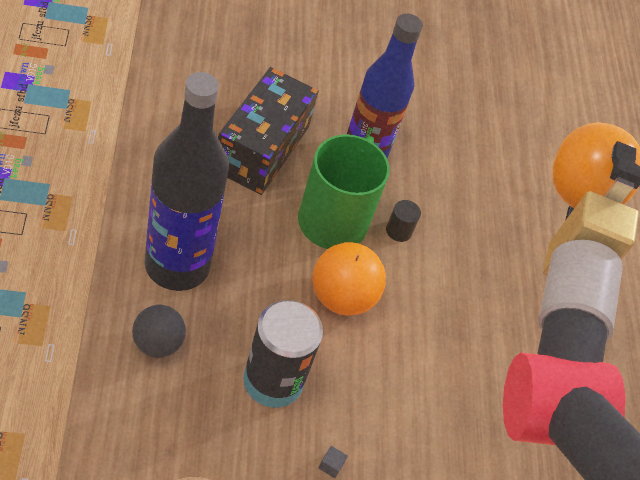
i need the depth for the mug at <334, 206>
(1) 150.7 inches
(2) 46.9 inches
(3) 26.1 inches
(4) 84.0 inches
2
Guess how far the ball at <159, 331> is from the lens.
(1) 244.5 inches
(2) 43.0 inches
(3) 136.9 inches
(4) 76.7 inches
2
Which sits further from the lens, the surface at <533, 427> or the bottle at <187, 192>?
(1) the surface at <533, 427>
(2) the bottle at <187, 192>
2
